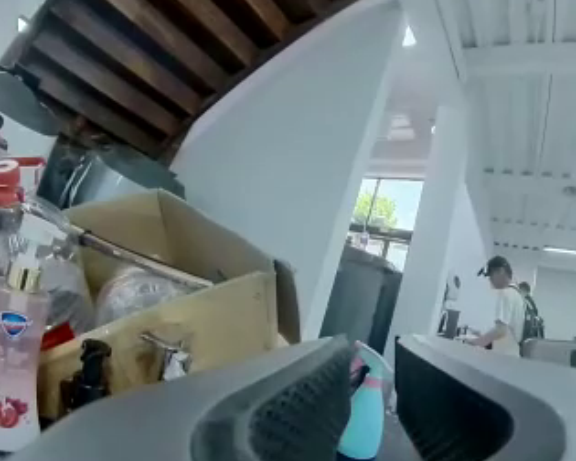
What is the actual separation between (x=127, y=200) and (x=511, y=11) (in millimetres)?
2109

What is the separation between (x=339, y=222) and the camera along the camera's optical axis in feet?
3.39

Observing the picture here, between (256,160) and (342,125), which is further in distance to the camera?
(256,160)

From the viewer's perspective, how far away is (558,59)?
3.112 ft

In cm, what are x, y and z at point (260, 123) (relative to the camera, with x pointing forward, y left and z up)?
(160.5, 18.1, 63.1)

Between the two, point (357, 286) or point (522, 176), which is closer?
point (357, 286)

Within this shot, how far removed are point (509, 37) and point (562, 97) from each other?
0.74m

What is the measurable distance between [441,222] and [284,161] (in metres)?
1.01

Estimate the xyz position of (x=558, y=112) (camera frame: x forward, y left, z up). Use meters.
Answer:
(1.418, -2.146, 0.961)

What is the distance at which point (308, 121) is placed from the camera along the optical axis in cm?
132.5

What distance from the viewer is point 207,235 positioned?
670 mm

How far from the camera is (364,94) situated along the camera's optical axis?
113.8 cm

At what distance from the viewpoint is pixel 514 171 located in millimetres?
2430

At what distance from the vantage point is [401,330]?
4.857 ft

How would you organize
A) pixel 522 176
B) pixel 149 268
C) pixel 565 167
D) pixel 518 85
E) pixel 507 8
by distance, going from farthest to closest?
pixel 522 176, pixel 565 167, pixel 518 85, pixel 507 8, pixel 149 268

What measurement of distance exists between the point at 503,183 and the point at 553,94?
5.062ft

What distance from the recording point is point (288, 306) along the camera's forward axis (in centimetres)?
52.2

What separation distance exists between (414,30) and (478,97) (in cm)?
94.8

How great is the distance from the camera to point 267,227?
125.3 cm

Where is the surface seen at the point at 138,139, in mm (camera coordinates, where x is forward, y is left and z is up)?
(2046, 1177, 663)

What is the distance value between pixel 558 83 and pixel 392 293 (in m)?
1.99

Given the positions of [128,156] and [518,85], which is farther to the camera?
[518,85]

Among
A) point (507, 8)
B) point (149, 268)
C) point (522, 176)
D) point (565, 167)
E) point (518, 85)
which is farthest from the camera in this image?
point (522, 176)
